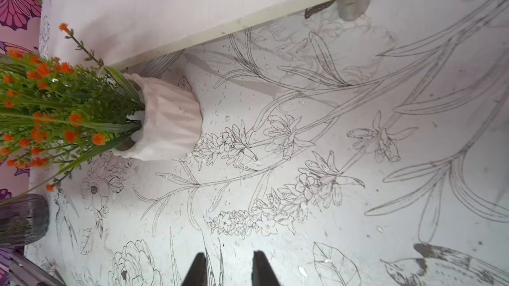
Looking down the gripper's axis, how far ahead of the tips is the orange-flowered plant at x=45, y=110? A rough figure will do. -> 114 millimeters
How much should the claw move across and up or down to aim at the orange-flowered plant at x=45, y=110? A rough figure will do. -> 155 millimeters to the left and 24 millimeters up
